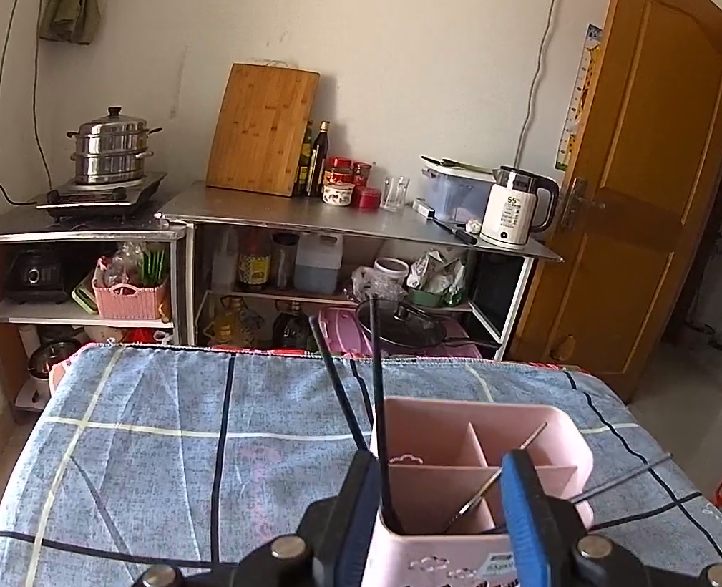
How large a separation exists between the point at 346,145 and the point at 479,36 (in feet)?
2.157

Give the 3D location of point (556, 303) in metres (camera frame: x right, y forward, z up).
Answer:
(0.717, 1.516, -0.028)

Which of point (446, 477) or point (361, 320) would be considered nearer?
point (446, 477)

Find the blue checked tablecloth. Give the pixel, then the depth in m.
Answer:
(144, 472), 0.354 m

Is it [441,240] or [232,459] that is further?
[441,240]

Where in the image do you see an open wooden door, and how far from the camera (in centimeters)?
(645,165), 133.2 centimeters

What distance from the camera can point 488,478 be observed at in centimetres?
26.3

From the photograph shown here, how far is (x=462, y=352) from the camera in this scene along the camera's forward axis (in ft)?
4.744

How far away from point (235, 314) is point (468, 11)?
1.400 meters

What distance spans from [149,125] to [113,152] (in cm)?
34.0

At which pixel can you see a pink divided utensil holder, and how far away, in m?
(444,565), 0.235 m

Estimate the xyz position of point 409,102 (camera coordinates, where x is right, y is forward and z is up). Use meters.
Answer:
(0.152, 1.497, 0.701)

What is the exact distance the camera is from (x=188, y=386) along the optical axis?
0.482m

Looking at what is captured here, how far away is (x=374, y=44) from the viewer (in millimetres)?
1396

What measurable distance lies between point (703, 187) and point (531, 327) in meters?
1.000

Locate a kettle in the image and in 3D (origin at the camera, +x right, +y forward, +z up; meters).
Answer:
[516, 209], at (0.449, 1.232, 0.257)

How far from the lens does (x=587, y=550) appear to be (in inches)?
2.48

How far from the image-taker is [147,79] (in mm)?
1300

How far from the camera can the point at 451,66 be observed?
1460mm

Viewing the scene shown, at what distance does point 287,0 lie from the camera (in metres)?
1.285
